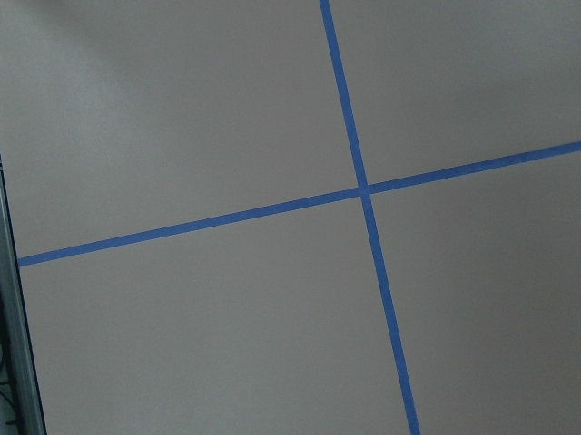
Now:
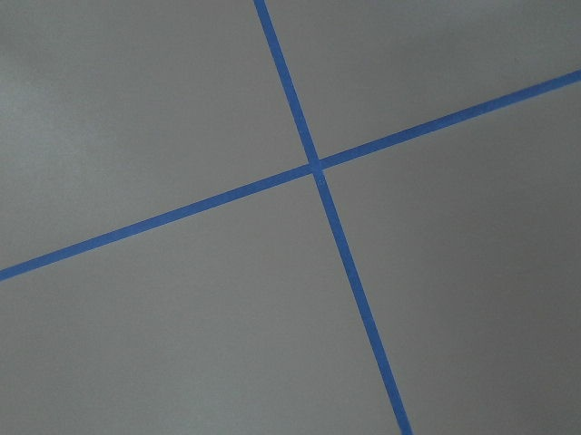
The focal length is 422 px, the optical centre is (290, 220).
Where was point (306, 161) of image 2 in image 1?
[356, 185]
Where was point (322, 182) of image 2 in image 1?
[368, 206]
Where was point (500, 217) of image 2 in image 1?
[525, 257]
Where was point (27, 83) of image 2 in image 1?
[116, 85]
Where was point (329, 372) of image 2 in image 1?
[353, 375]
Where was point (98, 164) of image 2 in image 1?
[171, 164]
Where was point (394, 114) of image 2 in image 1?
[440, 153]
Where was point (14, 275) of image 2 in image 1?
[86, 253]
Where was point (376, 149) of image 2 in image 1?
[420, 182]
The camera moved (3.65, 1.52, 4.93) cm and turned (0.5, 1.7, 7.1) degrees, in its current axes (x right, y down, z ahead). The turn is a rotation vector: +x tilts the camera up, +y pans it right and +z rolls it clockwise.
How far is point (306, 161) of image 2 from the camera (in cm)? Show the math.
Match in image 1: (356, 185)
Lens distortion: small
Corrected for the turn = (356, 185) rotated by (-0.5, -1.7, -7.1) degrees = (339, 182)
Disparity in x = 339 - 306 = 33 px
Pixels from centre = 339 - 290 = 49 px
Depth = (focal length · move right - pixels from centre · move ahead) / disparity = (422 · 3.65 - 49 · 4.93) / 33 = (1540.3 - 241.57) / 33 = 1298.73 / 33 = 39.4 cm
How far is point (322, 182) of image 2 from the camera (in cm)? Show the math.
Match in image 1: (368, 206)
Lens distortion: small
Corrected for the turn = (368, 206) rotated by (-0.5, -1.7, -7.1) degrees = (353, 201)
Disparity in x = 353 - 322 = 31 px
Pixels from centre = 353 - 290 = 63 px
Depth = (focal length · move right - pixels from centre · move ahead) / disparity = (422 · 3.65 - 63 · 4.93) / 31 = (1540.3 - 310.59) / 31 = 1229.71 / 31 = 39.7 cm
